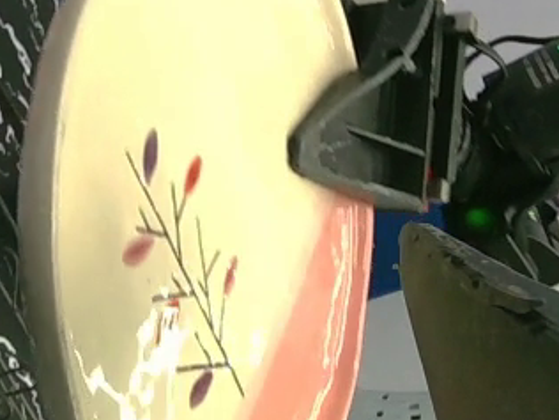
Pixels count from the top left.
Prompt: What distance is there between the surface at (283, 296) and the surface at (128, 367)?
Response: roughly 9.5 centimetres

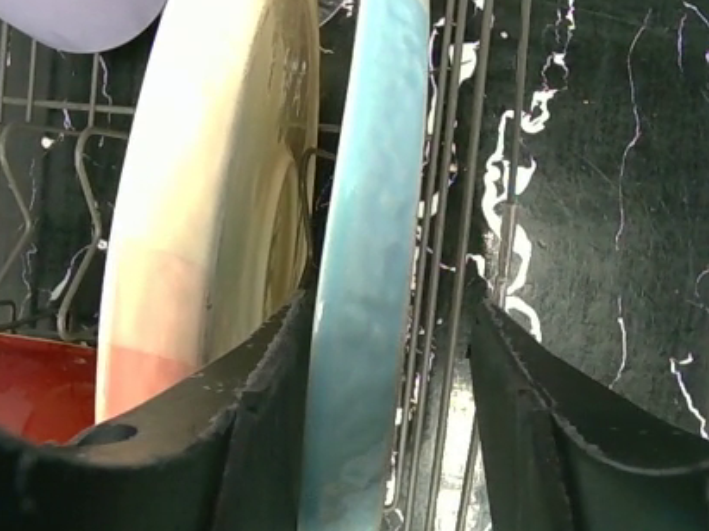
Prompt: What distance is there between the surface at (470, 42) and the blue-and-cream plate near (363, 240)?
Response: roughly 23.1 centimetres

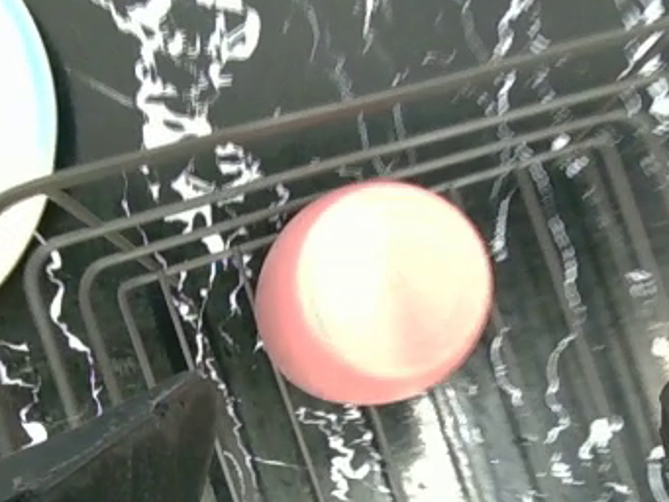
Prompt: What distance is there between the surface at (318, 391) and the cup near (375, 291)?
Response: roughly 6.5 centimetres

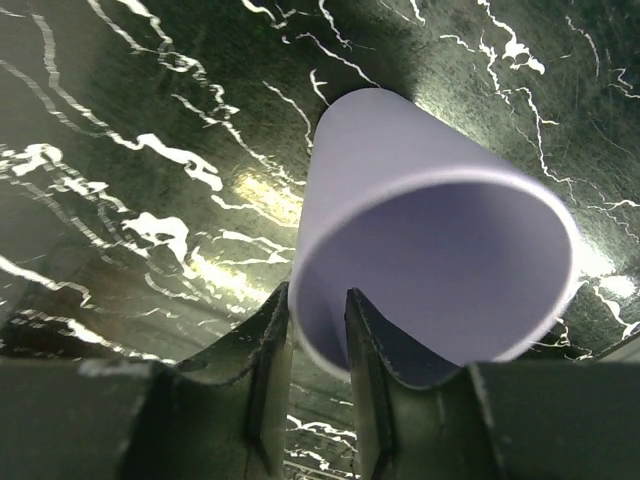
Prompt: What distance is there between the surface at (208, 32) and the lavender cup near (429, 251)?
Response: roughly 15.0 centimetres

